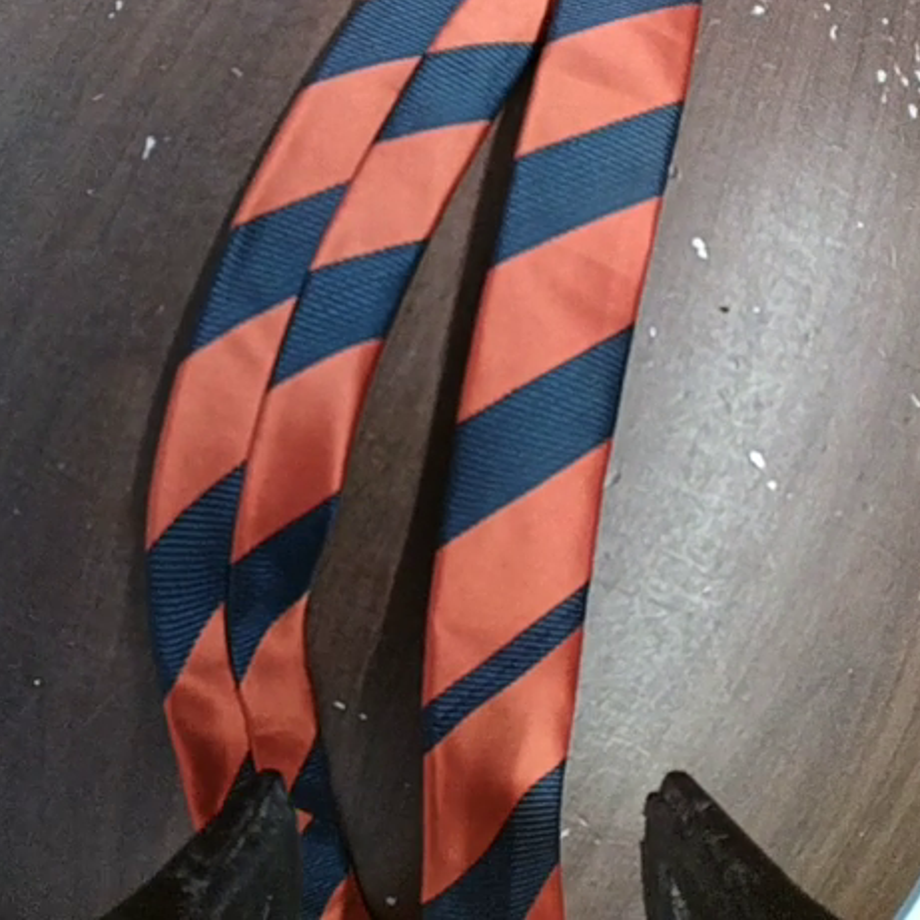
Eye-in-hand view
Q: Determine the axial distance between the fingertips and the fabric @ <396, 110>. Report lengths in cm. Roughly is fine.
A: about 9 cm
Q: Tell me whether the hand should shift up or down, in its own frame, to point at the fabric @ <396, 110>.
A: up
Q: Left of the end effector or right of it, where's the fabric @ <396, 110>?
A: left
